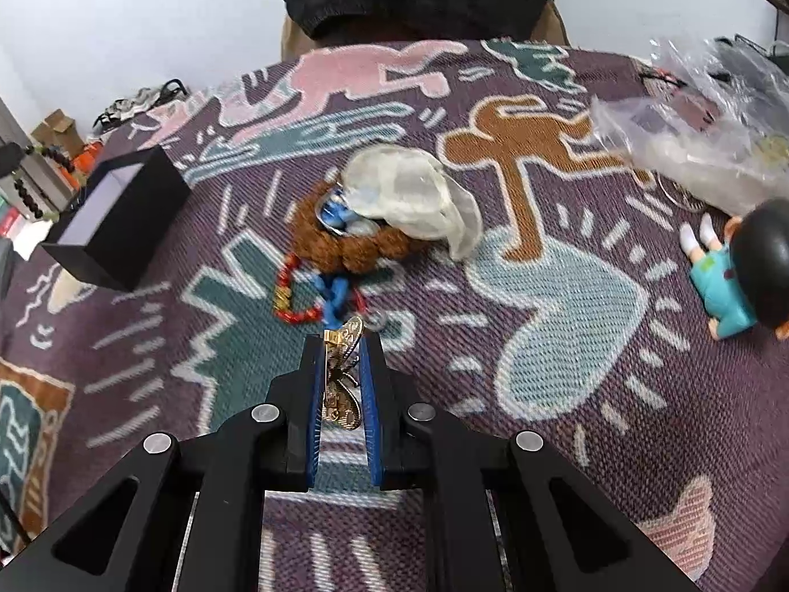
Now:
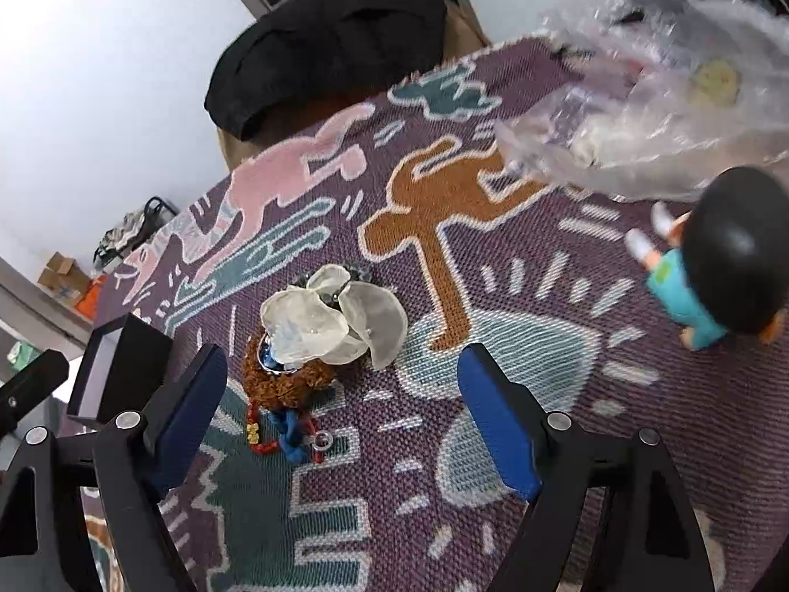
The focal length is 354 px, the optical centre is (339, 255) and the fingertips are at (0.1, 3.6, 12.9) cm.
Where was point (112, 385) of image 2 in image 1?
[112, 219]
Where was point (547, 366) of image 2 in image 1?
[607, 303]
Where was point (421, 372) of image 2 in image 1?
[491, 275]
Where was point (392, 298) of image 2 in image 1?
[472, 200]
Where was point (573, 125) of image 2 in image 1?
[652, 130]
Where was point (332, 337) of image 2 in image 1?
[418, 210]
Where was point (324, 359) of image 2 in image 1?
[404, 230]
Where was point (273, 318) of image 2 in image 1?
[358, 174]
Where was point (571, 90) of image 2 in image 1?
[656, 104]
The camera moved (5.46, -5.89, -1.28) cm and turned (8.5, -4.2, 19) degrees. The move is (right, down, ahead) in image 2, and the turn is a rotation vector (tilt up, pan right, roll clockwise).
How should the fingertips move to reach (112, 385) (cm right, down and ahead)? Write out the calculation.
In image 1: (112, 219)
Lens distortion: too large to triangulate
Depth ≈ 25.6 cm
Right of the camera ≈ -20.6 cm
Down from the camera ≈ 11.8 cm
Offset = (right, down, depth) − fingertips = (-20.6, 11.8, 25.6) − (0.1, 3.6, 12.9) = (-20.7, 8.2, 12.7) cm
Would closing now pinch that exact spot? no
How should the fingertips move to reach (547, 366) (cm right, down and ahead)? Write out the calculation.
In image 1: (607, 303)
Lens distortion: too large to triangulate
Depth ≈ 14.9 cm
Right of the camera ≈ 10.5 cm
Down from the camera ≈ 5.6 cm
Offset = (right, down, depth) − fingertips = (10.5, 5.6, 14.9) − (0.1, 3.6, 12.9) = (10.4, 2.0, 2.0) cm
Would closing now pinch that exact spot? no
